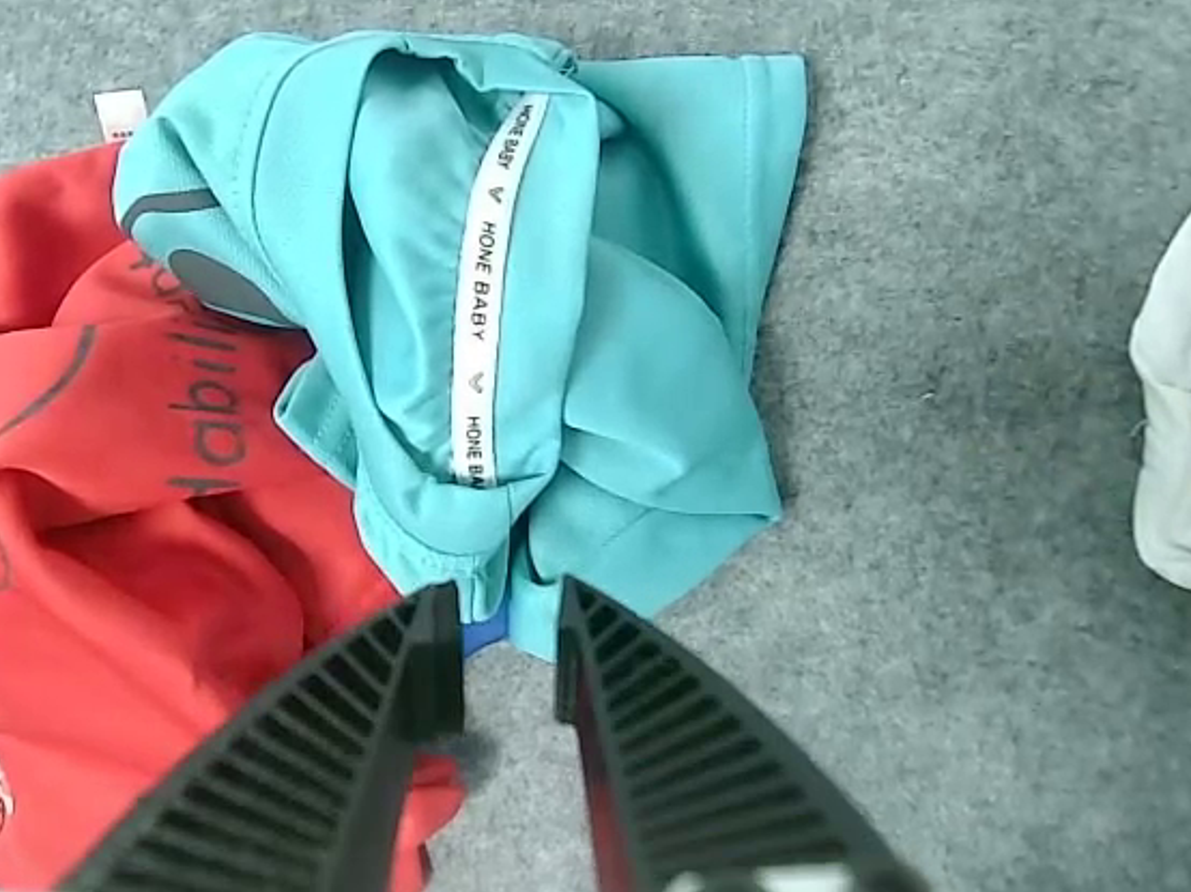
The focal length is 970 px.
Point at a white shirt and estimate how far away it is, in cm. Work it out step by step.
Location: (1170, 446)
Edge pixels: (1166, 250), (1166, 579)
Size in the image = 579 - 250 = 329 px
True size ≈ 9.1 cm
Distance from the camera = focal length * true size / size in the image = 970 * 9.1 / 329 = 26.8 cm
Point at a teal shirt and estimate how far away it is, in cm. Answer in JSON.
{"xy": [560, 295], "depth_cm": 21.7}
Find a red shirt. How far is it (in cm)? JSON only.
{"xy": [84, 577], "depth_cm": 22.1}
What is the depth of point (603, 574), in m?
0.259
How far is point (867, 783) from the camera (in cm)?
27.2
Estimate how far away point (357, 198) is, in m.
0.217
